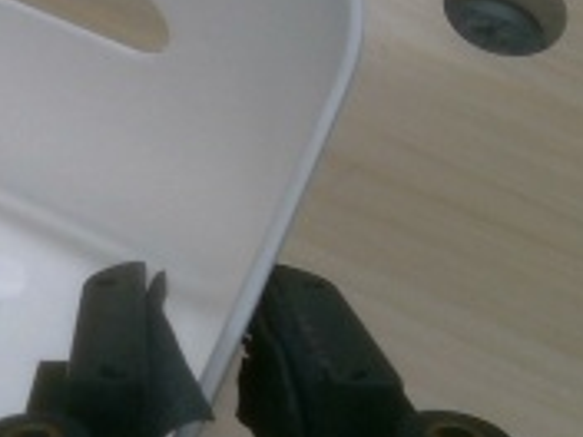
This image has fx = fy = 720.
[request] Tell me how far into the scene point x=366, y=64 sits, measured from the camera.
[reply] 30.7 centimetres
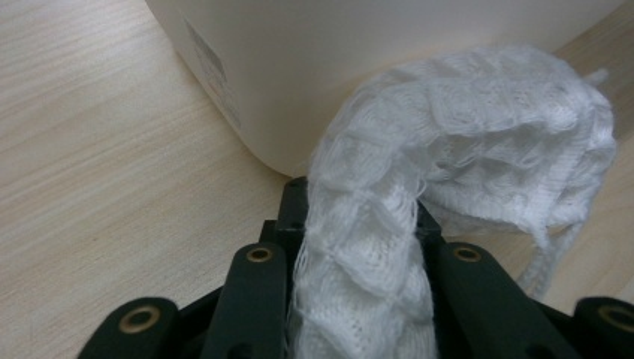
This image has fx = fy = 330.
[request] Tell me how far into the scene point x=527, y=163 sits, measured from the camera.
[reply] 9.2 centimetres
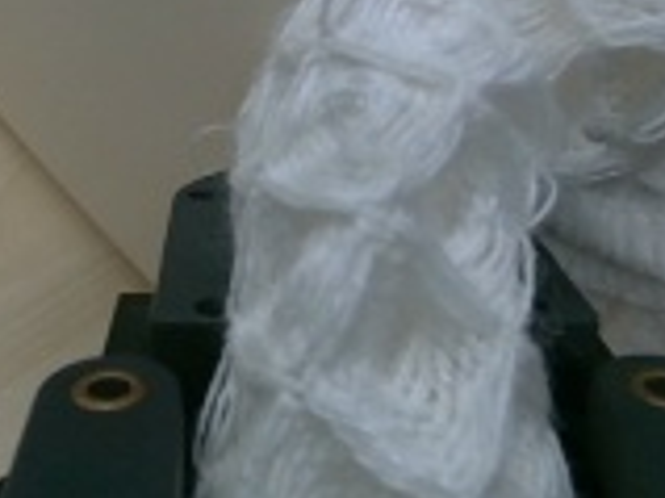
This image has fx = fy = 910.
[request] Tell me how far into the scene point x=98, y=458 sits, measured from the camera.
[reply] 6.6 centimetres
